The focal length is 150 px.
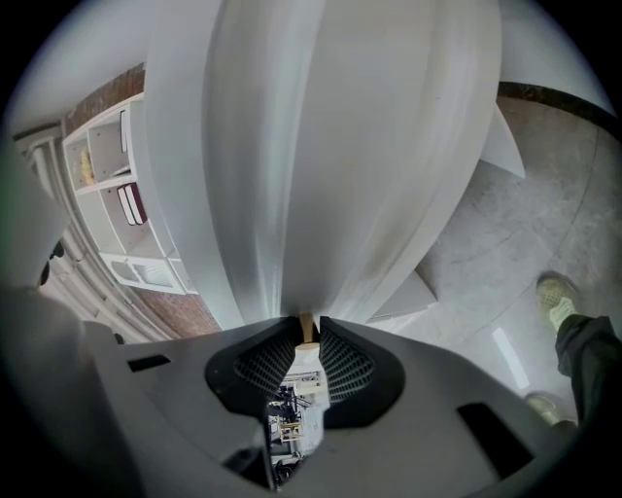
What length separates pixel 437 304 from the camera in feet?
1.520

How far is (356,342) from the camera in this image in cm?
7.0

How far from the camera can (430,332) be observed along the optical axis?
51.6cm

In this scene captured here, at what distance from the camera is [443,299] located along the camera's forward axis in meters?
0.452

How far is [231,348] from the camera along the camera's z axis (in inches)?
2.25

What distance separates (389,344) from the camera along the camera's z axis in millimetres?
62

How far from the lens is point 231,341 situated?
6.3 centimetres
